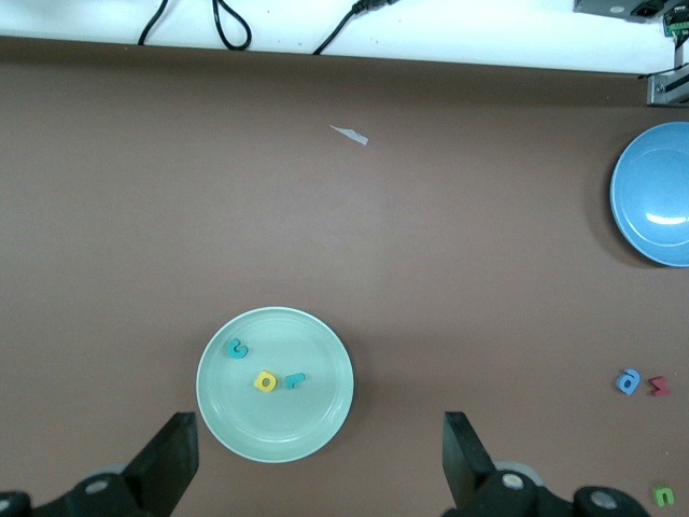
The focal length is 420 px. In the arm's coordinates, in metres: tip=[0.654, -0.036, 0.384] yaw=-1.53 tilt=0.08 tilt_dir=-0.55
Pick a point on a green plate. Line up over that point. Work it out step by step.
Green plate: pixel (283, 424)
Going straight down, the gripper lands at: (327, 303)
Error right in the picture ~ -0.060 m
Error up in the picture ~ -0.157 m
Picture right, in the arm's axes = (cos(yaw), sin(yaw)) = (cos(-1.53), sin(-1.53)) = (0.041, -0.999)
Picture up, in the arm's axes = (-sin(yaw), cos(yaw)) = (0.999, 0.041)
Move = error right * picture right + error up * picture up = -0.060 * (0.041, -0.999) + (-0.157) * (0.999, 0.041) = (-0.159, 0.054) m
Goal = tip + move = (0.654, -0.036) + (-0.159, 0.054) = (0.495, 0.018) m
Distance to move = sqrt((-0.159)**2 + 0.054**2) = 0.168 m
Already lined up (within 0.02 m)? 0.168 >= 0.02, so no
